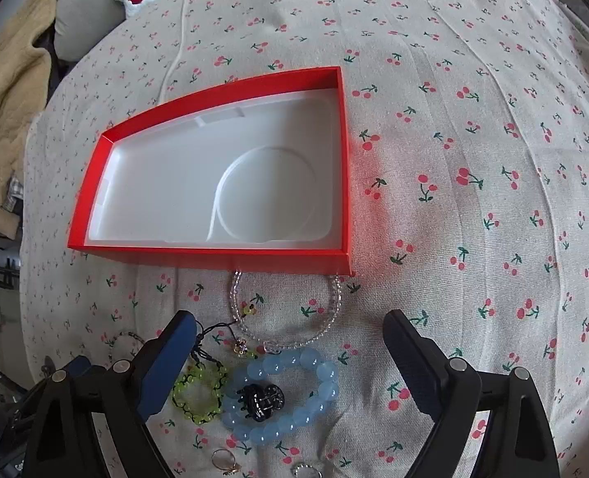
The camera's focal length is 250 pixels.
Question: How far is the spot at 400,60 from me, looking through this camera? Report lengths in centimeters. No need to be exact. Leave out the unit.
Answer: 14

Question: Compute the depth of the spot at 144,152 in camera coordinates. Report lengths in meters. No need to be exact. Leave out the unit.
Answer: 0.14

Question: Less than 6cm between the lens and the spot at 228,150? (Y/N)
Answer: N.

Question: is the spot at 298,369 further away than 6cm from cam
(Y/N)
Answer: Y.

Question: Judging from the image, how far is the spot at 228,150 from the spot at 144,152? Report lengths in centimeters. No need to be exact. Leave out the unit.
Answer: 7

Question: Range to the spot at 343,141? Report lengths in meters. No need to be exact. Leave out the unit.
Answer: 0.09

